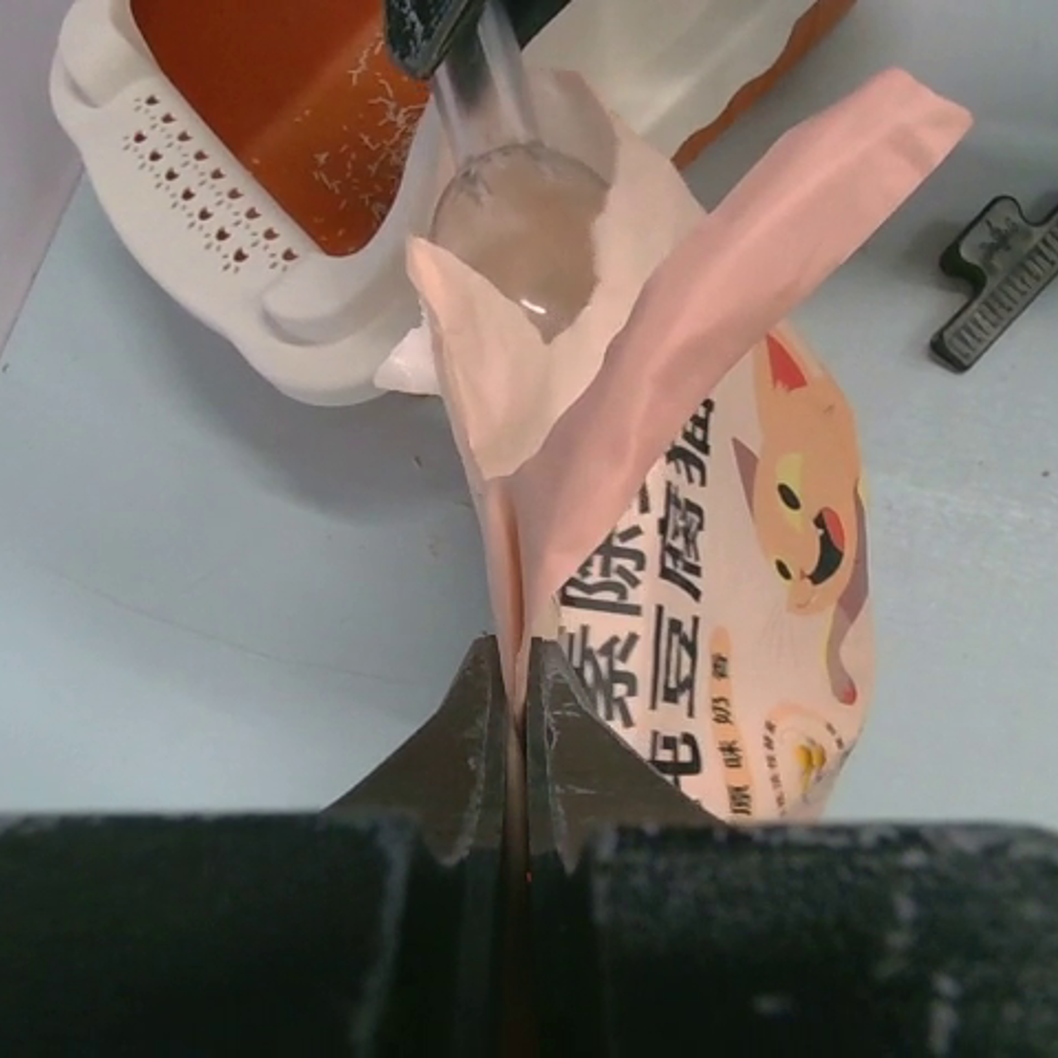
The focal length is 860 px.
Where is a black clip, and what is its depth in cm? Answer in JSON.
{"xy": [1010, 254], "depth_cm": 38.0}
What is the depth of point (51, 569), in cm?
50.7
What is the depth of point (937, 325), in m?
0.393
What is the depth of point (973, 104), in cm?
40.9
